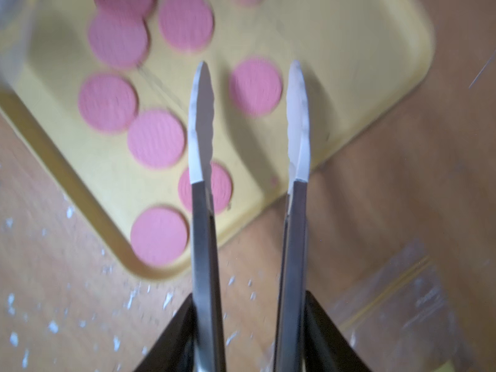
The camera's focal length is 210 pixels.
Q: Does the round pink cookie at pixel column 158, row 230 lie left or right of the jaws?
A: left
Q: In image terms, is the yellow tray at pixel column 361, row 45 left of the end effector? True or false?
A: false
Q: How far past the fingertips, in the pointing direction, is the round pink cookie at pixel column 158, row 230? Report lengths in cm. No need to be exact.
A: 7 centimeters
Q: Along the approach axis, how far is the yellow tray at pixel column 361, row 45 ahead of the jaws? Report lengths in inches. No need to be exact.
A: 6 inches
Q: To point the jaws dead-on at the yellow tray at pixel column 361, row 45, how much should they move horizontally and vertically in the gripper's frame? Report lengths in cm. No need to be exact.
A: right 10 centimeters, then up 11 centimeters
